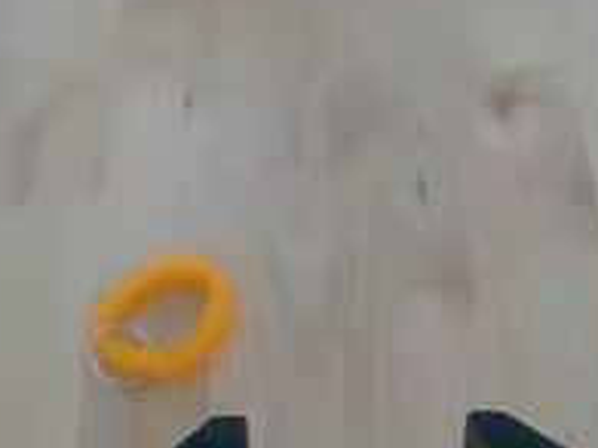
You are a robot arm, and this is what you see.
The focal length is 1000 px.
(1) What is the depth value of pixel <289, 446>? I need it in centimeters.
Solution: Somewhere near 32.1 cm.
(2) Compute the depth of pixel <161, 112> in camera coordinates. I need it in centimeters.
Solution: It's roughly 43.0 cm from the lens.
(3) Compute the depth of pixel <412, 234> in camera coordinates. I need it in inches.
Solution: That's 14.3 in.
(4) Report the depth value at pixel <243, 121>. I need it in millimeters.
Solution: 416 mm or so.
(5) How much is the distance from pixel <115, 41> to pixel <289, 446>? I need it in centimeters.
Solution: Somewhere around 22.9 cm.
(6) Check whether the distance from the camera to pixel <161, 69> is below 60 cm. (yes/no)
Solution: yes
